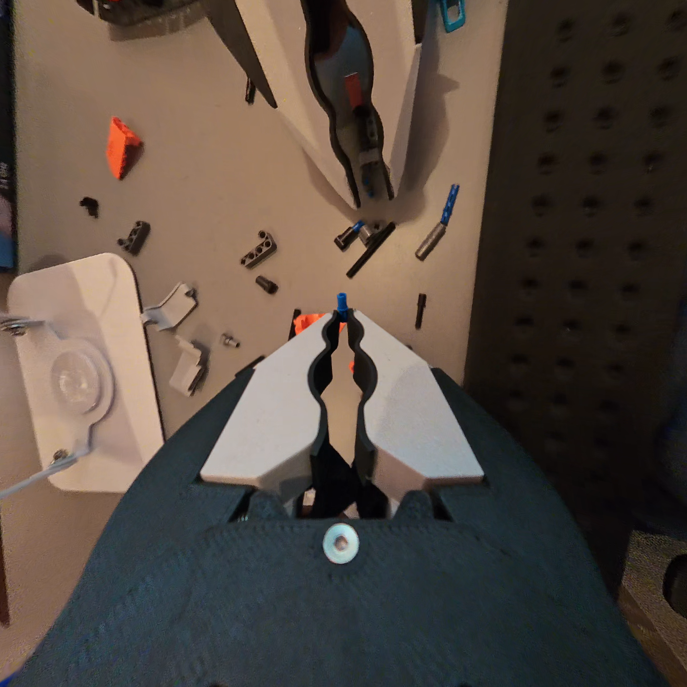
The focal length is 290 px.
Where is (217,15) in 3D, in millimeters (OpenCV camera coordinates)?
(-51, -133, 117)

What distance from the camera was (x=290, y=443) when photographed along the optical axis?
0.07 meters

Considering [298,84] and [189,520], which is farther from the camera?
[298,84]

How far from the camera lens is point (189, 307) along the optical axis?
0.800 feet

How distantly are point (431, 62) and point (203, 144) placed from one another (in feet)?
0.57

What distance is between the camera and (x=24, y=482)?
0.23 m

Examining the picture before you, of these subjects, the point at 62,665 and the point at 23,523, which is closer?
the point at 62,665

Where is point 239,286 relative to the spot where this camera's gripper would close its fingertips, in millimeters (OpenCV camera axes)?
(-85, -31, 83)

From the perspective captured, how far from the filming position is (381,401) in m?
0.08

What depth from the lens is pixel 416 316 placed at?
201 millimetres

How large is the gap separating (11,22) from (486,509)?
0.51 meters

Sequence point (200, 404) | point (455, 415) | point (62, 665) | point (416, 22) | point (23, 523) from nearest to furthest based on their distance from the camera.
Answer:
point (62, 665) → point (455, 415) → point (416, 22) → point (200, 404) → point (23, 523)

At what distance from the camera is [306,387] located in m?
0.09

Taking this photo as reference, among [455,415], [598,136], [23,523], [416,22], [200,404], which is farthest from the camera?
[23,523]

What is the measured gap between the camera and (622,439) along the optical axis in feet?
0.52

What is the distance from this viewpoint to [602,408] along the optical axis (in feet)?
0.53

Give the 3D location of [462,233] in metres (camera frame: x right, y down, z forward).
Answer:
(0.078, -0.072, 0.189)

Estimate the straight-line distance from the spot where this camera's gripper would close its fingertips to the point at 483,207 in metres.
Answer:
0.12

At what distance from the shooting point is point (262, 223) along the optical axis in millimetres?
224

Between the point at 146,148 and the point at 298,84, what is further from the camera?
the point at 146,148

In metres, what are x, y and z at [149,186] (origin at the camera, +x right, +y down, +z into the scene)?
(-0.166, -0.134, 0.246)

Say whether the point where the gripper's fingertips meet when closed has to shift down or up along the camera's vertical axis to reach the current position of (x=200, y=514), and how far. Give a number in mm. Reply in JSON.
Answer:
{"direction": "down", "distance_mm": 49}

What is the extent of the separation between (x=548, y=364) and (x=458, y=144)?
147 millimetres

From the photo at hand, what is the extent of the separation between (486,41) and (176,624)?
0.926ft

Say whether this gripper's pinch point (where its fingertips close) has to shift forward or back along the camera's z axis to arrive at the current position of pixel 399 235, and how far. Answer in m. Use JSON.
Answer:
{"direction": "forward", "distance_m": 0.047}

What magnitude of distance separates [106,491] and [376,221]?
36.3 cm

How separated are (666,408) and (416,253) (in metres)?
0.17
